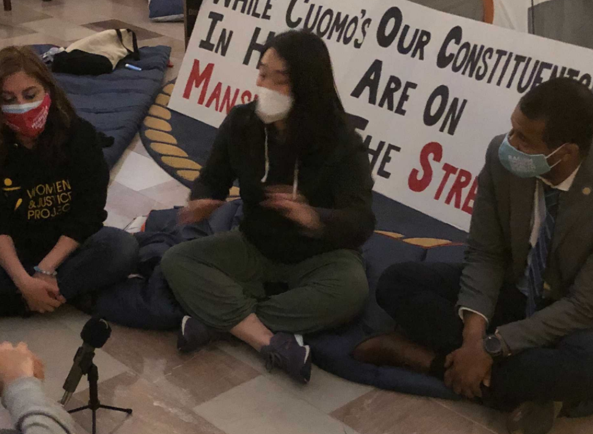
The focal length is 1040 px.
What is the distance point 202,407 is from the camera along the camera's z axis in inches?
107

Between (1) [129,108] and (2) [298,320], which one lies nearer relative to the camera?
(2) [298,320]

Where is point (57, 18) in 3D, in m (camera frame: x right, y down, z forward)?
(-1.43, -1.18, 6.24)

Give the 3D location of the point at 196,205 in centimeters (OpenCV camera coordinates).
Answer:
(-28, -3, 294)

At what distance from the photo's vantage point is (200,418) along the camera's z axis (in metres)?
2.66

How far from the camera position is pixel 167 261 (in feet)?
9.80

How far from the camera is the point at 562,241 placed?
257 centimetres

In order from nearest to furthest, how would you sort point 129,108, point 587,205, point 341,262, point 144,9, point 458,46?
point 587,205 → point 341,262 → point 458,46 → point 129,108 → point 144,9

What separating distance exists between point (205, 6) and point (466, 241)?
1.90 metres

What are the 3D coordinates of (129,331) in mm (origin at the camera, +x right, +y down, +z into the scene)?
(-495, 339, 3051)

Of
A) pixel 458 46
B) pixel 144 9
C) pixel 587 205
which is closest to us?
pixel 587 205

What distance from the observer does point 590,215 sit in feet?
8.21

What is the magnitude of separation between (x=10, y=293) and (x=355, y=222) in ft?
3.43

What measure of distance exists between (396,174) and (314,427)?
4.73ft

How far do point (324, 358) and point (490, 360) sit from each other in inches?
19.3

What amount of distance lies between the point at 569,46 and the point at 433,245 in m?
0.79

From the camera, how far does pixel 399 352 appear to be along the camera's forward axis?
110 inches

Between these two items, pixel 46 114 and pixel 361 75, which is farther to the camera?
pixel 361 75

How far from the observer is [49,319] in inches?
122

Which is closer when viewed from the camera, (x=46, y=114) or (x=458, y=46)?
(x=46, y=114)

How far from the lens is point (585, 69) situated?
3.43 meters

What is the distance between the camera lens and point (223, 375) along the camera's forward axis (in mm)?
2856

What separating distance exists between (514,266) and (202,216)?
874 millimetres
